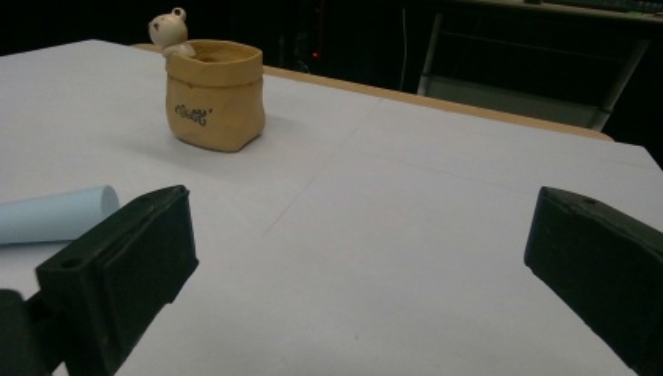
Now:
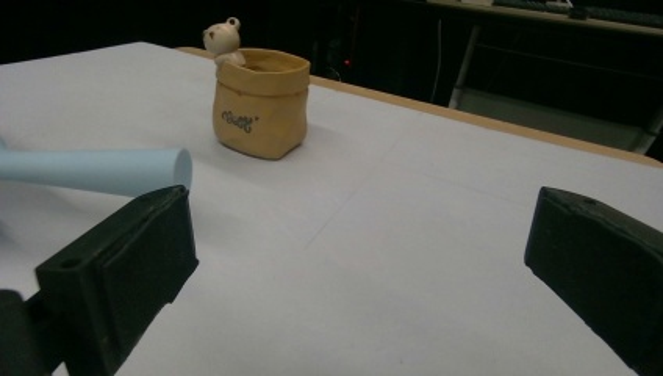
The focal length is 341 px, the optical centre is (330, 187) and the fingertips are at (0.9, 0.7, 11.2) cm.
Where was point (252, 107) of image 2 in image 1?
[205, 99]
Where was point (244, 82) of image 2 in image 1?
[195, 74]
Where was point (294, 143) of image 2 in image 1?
[253, 134]
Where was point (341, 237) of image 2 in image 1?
[300, 223]
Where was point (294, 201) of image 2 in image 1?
[253, 191]
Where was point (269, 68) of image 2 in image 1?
[221, 59]
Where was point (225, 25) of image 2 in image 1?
[171, 16]
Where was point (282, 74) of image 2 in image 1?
[232, 64]
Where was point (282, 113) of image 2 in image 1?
[236, 104]
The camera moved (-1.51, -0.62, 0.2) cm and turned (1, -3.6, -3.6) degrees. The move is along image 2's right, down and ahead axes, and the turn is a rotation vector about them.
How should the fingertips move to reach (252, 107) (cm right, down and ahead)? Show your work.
Same point in image 1: (205, 99)
Lens distortion: small, but there's too little parallax to triangulate reliably
Estimated depth ≈ 26.9 cm
Right of the camera = (x - centre x) × depth / focal length = (252 - 330) × 26.9 / 341 = -6.2 cm
Down from the camera = (y - centre y) × depth / focal length = (107 - 187) × 26.9 / 341 = -6.3 cm
From the fingertips = (right, down, depth) - fingertips = (-6.2, -6.3, 26.9) - (0.9, 0.7, 11.2) = (-7.1, -7.0, 15.7) cm
Would the fingertips close on that exact spot? no
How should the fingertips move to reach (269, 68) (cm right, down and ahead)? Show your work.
Same point in image 1: (221, 59)
Lens distortion: small
Corrected for the turn = (221, 59) rotated by (-1, 3.6, 3.6) degrees = (253, 62)
Parallax in x = 253 - 269 = -16 px
Pixels from centre = 253 - 330 = -77 px
Depth = (focal length × move right - pixels from centre × move ahead) / parallax = (341 × (-1.51) - (-77) × 0.2) / (-16) = (-514.91 - (-15.4)) / (-16) = -499.51 / (-16) = 31.2 cm
Right of the camera = (x - centre x) × depth / focal length = (269 - 330) × 31.2 / 341 = -5.6 cm
Down from the camera = (y - centre y) × depth / focal length = (68 - 187) × 31.2 / 341 = -10.9 cm
From the fingertips = (right, down, depth) - fingertips = (-5.6, -10.9, 31.2) - (0.9, 0.7, 11.2) = (-6.5, -11.6, 20.0) cm
Would the fingertips close on that exact spot? no
